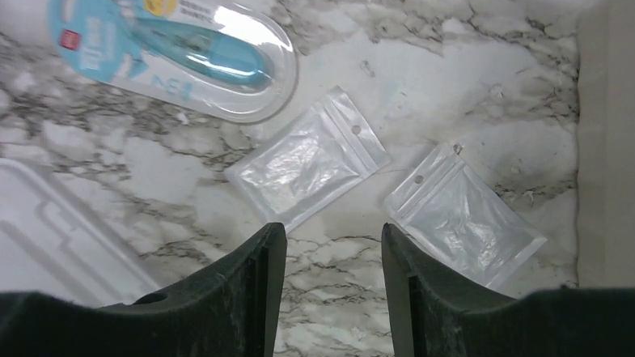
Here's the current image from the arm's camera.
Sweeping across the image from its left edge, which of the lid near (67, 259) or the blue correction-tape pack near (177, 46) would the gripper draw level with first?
The lid
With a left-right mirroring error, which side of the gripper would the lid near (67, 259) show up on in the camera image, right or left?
Right
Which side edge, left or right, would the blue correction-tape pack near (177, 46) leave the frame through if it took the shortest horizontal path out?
Left
